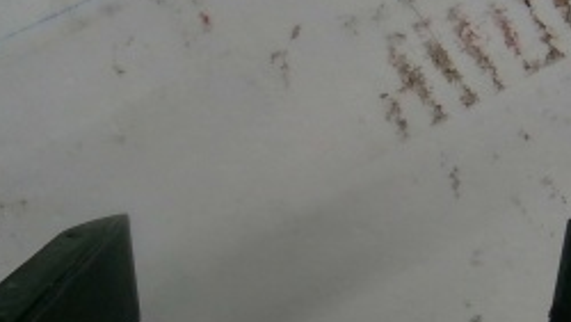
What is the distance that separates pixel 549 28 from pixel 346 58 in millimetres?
67

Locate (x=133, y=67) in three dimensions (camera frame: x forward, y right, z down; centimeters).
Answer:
(14.2, -4.2, -2.6)

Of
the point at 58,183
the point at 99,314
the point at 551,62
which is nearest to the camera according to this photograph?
the point at 99,314

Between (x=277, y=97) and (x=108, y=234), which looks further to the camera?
(x=277, y=97)

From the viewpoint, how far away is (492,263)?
0.148m

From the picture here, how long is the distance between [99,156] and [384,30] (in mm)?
90

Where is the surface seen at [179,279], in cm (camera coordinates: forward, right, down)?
(13.7, -3.0, 3.3)

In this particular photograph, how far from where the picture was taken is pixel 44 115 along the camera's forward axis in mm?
138

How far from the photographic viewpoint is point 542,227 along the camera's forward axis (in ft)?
0.497

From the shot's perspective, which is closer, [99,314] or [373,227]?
[99,314]

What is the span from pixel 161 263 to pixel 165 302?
1.1 centimetres

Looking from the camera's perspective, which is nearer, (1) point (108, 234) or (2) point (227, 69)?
(1) point (108, 234)

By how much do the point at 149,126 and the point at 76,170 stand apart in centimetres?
2.3

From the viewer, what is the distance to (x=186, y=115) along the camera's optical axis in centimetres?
14.2

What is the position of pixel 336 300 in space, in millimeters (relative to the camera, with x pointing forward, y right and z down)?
(142, 15, 41)

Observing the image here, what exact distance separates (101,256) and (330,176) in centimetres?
7.7

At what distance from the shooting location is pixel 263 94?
0.476ft

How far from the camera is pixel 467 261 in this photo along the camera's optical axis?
14.7 centimetres

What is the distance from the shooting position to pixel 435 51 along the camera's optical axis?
0.153 metres

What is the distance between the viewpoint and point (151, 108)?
141 mm

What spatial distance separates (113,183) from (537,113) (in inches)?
5.08

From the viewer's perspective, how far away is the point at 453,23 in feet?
0.506

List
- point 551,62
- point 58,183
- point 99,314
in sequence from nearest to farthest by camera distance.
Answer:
point 99,314 → point 58,183 → point 551,62
